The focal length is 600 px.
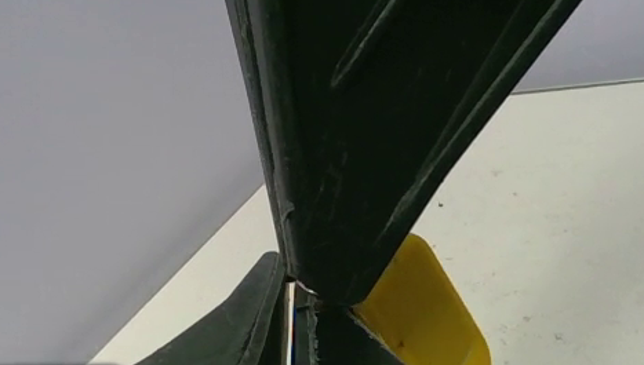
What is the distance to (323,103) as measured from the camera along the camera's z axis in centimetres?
9.4

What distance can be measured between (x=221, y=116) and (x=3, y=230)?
0.361m

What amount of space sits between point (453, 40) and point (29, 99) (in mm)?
725

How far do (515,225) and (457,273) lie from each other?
82 mm

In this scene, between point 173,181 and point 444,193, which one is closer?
point 444,193

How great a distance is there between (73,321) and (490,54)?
0.774 meters

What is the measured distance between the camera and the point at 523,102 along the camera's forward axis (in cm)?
81.0

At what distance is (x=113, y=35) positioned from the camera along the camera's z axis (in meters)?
0.793

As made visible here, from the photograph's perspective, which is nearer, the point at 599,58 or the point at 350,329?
the point at 350,329

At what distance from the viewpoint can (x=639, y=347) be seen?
0.434 m

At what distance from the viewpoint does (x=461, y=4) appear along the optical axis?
0.093 m

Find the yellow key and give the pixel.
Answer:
(428,316)

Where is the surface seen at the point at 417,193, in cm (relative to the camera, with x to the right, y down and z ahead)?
(1.6, 0.2, 10.0)

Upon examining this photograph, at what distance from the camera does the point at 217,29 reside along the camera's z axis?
923mm

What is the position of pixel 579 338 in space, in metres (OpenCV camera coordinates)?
(0.201, 0.122, 0.463)

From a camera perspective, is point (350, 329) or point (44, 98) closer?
point (350, 329)

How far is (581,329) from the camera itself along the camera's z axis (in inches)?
18.48

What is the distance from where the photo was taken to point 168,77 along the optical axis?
0.861 meters
